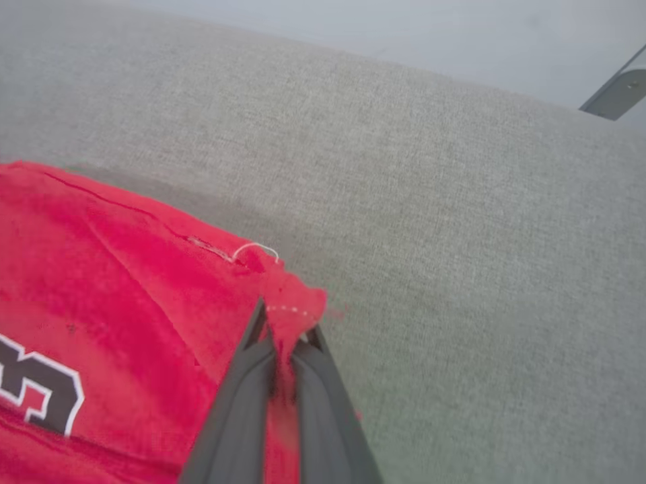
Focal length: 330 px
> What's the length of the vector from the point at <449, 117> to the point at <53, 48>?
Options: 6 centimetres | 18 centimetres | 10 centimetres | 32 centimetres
32 centimetres
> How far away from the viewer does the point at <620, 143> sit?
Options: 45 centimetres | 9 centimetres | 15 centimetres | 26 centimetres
26 centimetres
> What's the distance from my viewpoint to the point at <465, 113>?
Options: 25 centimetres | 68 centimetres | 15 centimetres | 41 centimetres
25 centimetres
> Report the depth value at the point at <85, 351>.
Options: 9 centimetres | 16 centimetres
16 centimetres
